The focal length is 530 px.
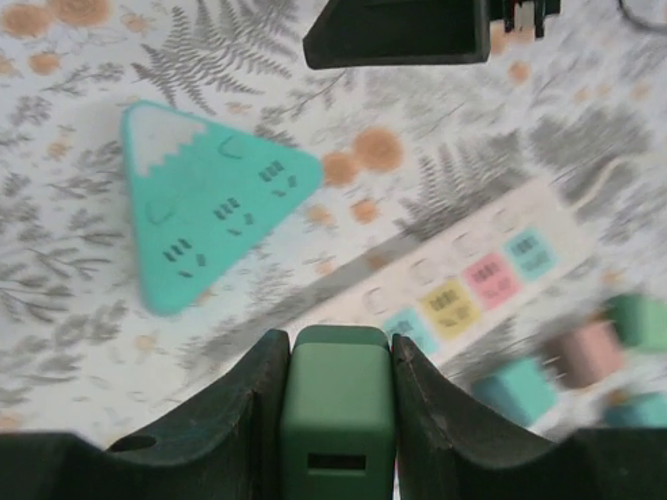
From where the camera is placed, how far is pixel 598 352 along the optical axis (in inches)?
15.43

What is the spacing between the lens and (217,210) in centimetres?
34.3

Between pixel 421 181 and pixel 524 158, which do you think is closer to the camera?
pixel 421 181

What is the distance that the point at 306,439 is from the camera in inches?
4.23

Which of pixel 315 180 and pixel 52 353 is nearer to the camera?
pixel 52 353

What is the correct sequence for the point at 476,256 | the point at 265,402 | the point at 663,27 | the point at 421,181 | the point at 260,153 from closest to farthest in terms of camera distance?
the point at 265,402, the point at 260,153, the point at 476,256, the point at 421,181, the point at 663,27

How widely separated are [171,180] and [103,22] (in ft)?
0.543

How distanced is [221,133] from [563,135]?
31.9cm

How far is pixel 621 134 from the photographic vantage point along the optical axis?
51.3cm

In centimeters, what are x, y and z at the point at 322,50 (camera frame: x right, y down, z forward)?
(-0.5, -8.3, 22.5)

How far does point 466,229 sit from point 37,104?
0.318m

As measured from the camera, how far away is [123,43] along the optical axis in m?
0.407

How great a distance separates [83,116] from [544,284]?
357 millimetres

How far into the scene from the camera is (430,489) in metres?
0.082

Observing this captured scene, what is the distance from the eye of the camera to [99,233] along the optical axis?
354 millimetres

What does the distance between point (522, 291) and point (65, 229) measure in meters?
0.322

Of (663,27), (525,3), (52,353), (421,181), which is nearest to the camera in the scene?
(525,3)

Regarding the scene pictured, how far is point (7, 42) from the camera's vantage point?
0.383 metres

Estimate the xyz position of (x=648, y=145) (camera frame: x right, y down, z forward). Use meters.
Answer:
(0.308, -0.102, 0.518)

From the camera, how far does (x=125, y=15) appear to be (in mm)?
415

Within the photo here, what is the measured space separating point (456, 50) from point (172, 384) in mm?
256

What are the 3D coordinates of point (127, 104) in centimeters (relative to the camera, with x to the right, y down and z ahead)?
(-15.0, -10.6, 39.1)

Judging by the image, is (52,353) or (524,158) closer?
(52,353)
